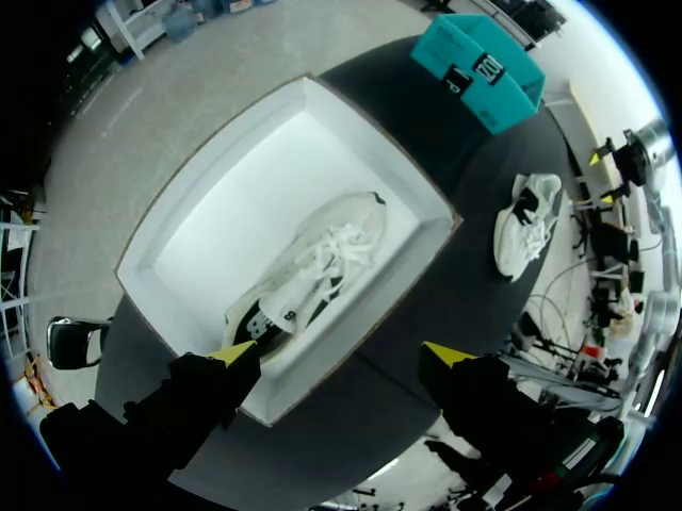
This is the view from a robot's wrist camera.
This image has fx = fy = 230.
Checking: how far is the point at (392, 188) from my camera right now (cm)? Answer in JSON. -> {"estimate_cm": 34.4}
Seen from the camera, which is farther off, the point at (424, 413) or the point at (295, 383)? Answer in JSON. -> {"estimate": "point at (424, 413)"}
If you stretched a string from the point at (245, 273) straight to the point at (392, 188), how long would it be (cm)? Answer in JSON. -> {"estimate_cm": 26.3}
